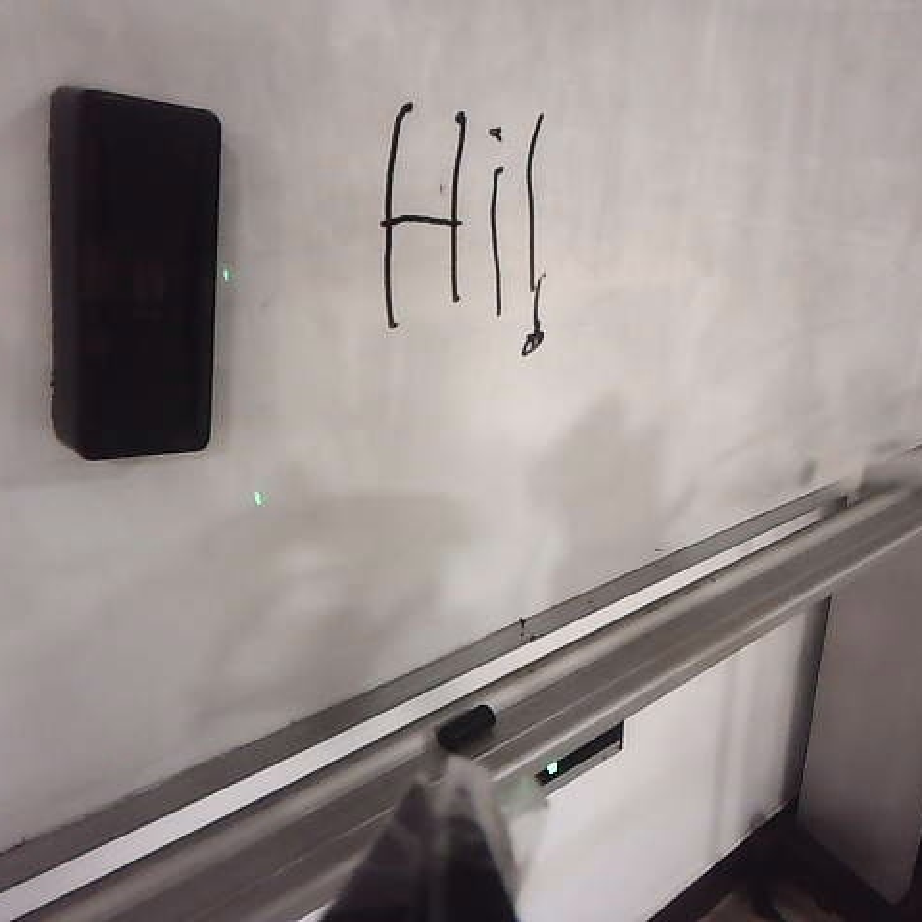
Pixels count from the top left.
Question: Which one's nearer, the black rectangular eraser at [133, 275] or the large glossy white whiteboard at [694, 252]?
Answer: The black rectangular eraser

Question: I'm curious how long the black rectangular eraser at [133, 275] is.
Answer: 13 centimetres

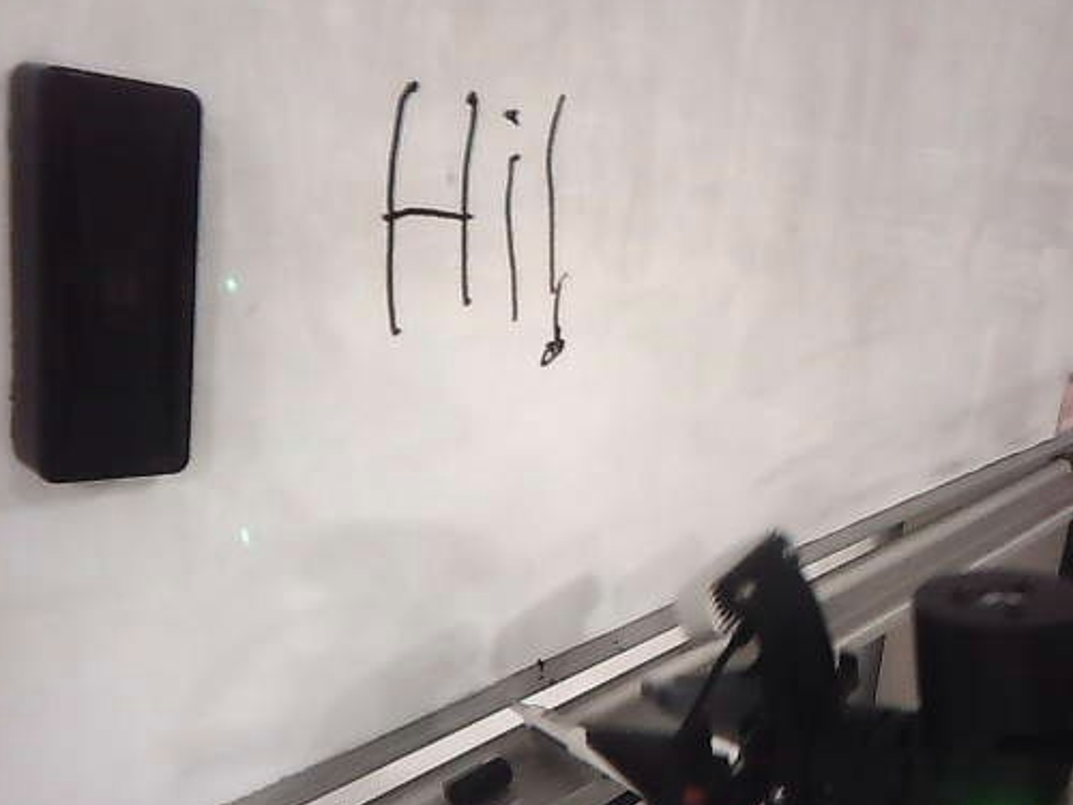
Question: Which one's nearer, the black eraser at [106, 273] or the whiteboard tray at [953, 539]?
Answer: The black eraser

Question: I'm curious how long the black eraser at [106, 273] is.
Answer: 12 centimetres

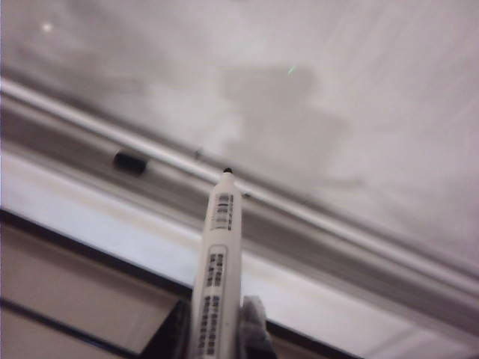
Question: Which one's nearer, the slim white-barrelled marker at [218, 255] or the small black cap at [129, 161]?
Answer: The slim white-barrelled marker

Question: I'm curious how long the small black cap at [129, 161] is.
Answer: 4 centimetres

